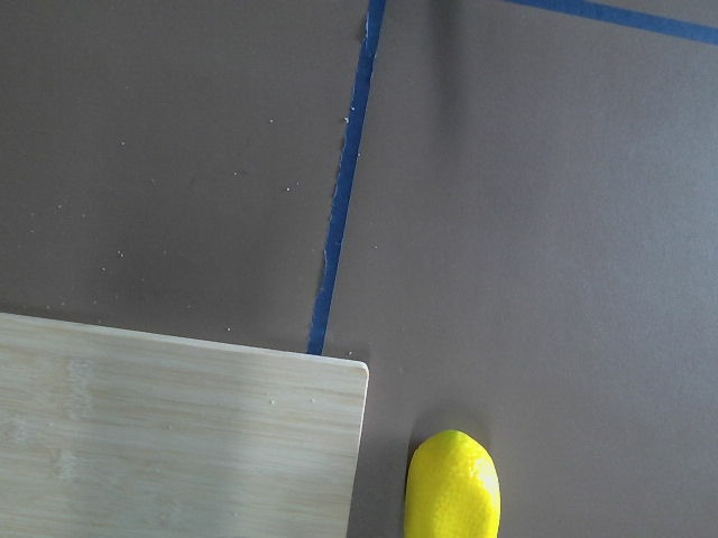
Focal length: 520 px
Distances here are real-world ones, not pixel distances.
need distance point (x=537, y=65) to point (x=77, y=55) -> 0.287 m
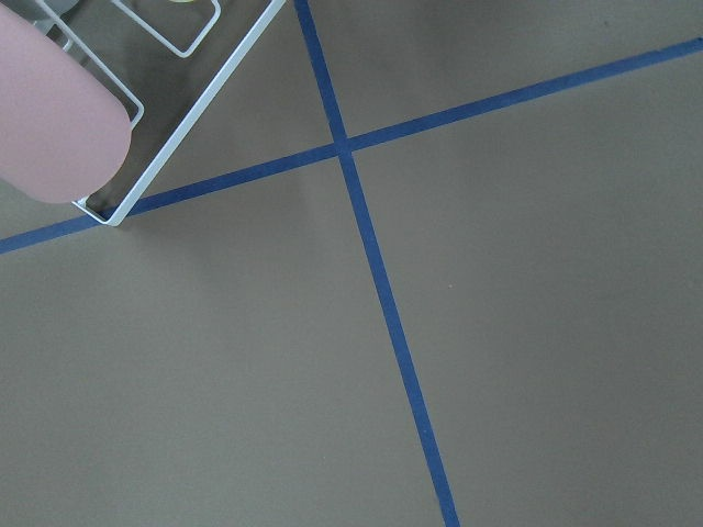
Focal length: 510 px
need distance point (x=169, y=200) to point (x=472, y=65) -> 0.236 m
